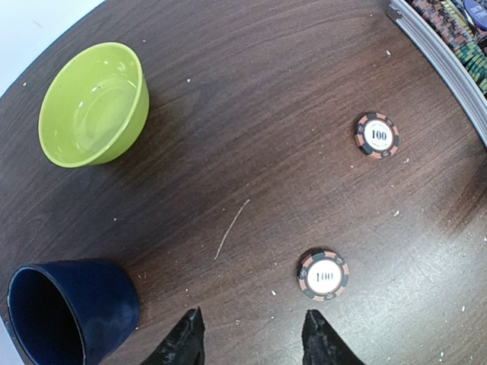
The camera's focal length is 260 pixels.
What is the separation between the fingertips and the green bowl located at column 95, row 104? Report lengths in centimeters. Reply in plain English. Estimated at 23.8 cm.
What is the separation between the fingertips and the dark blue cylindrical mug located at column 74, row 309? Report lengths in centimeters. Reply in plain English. Estimated at 11.0 cm.
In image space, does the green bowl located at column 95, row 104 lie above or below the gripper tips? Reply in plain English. The green bowl located at column 95, row 104 appears above the gripper tips in the photo.
